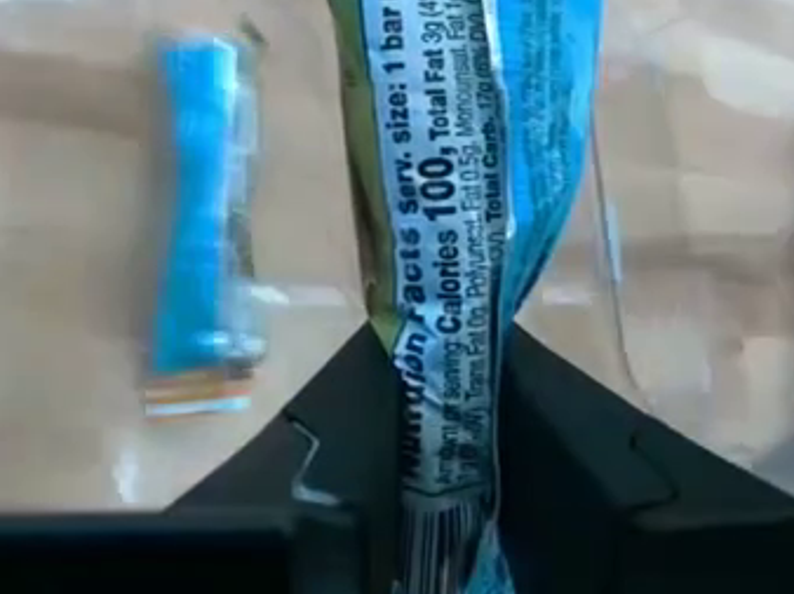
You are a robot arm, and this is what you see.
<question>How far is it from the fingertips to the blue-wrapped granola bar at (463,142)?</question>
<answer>37 mm</answer>
